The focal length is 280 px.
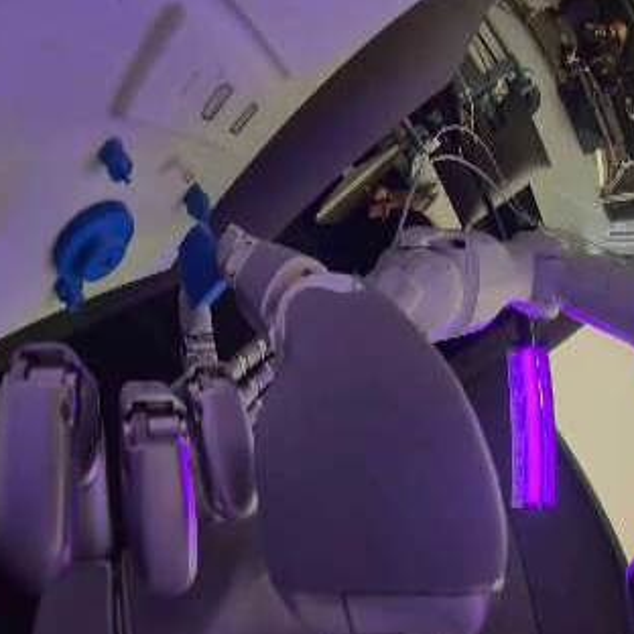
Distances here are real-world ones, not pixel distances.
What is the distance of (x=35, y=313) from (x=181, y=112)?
0.17 m

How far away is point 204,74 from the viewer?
12.1 centimetres

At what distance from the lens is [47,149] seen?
0.250ft

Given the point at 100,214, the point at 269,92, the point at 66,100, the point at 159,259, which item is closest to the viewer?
the point at 66,100

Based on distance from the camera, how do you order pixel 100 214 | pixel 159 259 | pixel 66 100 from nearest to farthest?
pixel 66 100
pixel 100 214
pixel 159 259

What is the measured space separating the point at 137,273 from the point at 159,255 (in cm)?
3.0

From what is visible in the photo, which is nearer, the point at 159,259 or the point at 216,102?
the point at 216,102

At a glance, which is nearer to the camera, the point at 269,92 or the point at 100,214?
the point at 100,214

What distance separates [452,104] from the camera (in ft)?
2.15

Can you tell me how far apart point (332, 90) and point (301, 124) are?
0.04 m

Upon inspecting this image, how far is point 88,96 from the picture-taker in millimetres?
78

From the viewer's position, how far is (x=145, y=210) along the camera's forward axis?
0.611 ft

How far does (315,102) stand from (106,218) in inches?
8.37

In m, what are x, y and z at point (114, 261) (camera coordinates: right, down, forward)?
(-0.146, -0.037, 0.164)

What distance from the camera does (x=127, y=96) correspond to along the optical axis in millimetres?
95

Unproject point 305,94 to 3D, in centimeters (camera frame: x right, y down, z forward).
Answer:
(-0.3, -16.3, 22.4)

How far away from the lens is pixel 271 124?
22.7 centimetres

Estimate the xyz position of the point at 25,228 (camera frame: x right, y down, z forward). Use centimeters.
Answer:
(-15.3, -4.6, 9.0)

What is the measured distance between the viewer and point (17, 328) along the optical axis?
0.420 ft

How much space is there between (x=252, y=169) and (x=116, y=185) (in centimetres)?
16.6

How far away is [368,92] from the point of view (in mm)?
314

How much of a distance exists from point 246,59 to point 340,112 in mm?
204
